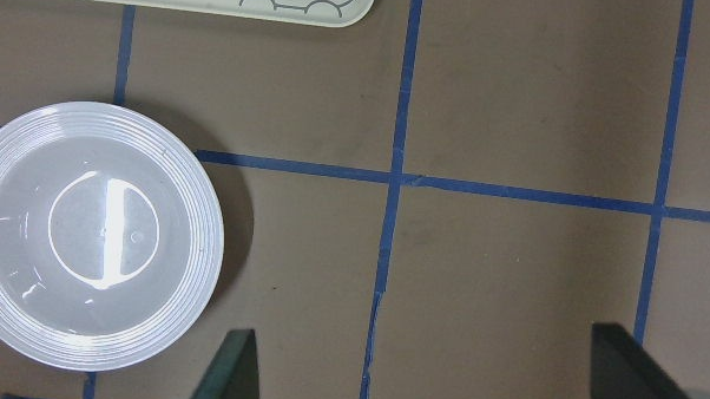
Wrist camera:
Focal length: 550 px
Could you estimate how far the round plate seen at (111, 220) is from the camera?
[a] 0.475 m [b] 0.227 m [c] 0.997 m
a
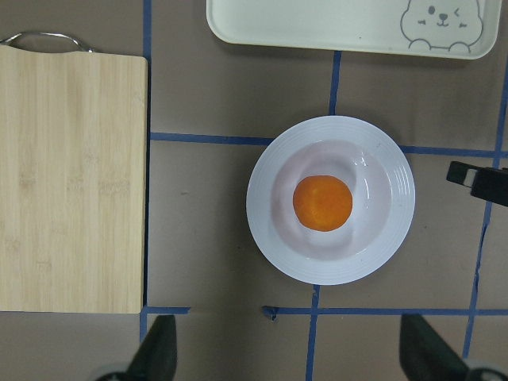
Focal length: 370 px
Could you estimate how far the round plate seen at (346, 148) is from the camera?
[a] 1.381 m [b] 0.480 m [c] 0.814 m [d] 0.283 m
b
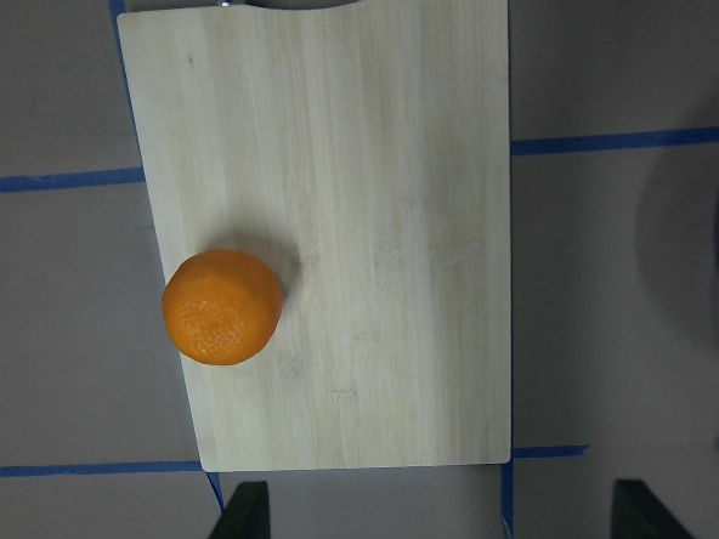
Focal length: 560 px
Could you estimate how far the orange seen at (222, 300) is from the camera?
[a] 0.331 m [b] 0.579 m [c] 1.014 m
a
